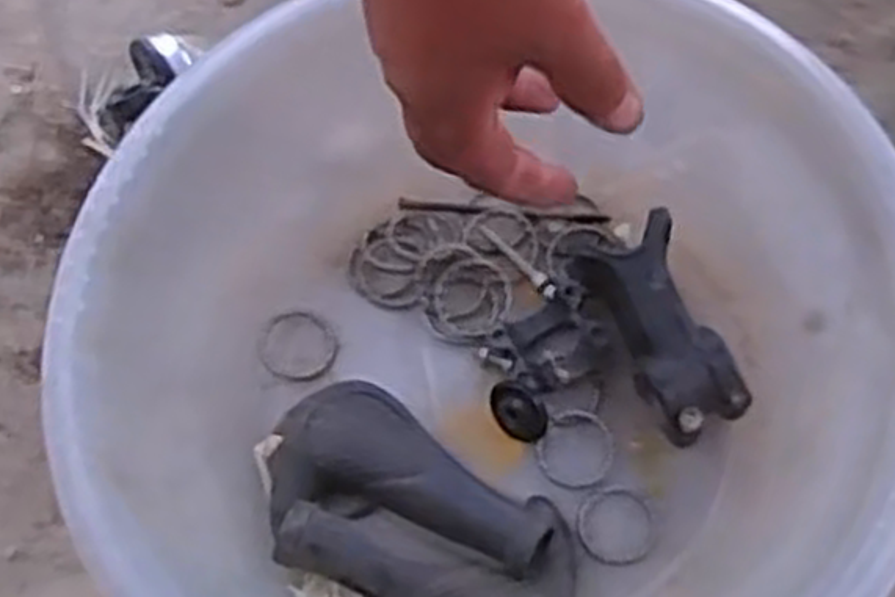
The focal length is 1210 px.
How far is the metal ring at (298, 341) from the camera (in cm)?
57.9
